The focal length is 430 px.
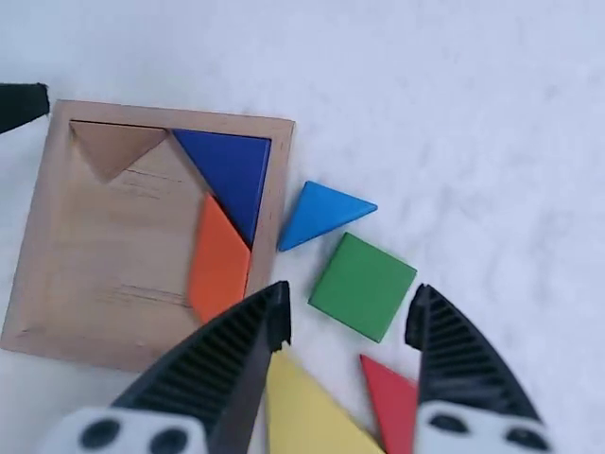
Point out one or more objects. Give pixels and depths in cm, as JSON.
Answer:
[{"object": "small triangle", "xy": [321, 216], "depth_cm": 18.9}, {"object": "bigger triangle", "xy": [228, 170], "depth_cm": 19.4}, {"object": "square", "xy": [364, 285], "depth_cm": 18.3}, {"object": "parallelogram", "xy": [219, 260], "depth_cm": 19.0}]

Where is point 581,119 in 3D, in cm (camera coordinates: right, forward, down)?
(12.1, 19.2, -4.8)

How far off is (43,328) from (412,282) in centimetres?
17.3

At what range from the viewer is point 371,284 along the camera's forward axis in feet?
0.60

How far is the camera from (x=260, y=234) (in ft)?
0.62

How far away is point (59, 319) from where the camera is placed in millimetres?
201

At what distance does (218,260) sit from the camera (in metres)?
0.19

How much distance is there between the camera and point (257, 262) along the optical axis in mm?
189

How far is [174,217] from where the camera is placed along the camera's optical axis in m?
0.20

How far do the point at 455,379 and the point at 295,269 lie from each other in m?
0.12

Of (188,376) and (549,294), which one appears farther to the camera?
(549,294)

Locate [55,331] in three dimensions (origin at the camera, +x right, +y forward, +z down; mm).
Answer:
(-121, 201, 49)

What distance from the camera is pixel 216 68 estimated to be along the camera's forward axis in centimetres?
21.2

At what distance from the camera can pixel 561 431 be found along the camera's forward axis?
177 millimetres

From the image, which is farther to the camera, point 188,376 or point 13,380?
point 13,380

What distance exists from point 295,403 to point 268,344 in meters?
0.08

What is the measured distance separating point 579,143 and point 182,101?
0.610 ft
